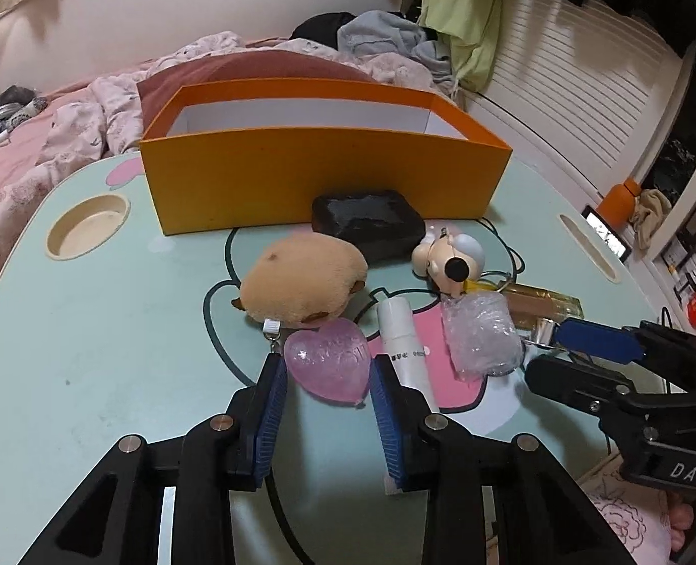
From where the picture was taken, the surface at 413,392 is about 9.2 centimetres away.
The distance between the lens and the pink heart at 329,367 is 11.5 centimetres.
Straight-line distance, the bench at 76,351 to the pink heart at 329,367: 13.0 centimetres.
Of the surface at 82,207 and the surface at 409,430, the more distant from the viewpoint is the surface at 82,207.
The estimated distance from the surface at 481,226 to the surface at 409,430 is 19.7 centimetres.
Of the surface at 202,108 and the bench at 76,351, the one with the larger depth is the surface at 202,108.
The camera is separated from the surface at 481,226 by 22.9 centimetres.
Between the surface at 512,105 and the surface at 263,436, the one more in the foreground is the surface at 263,436.
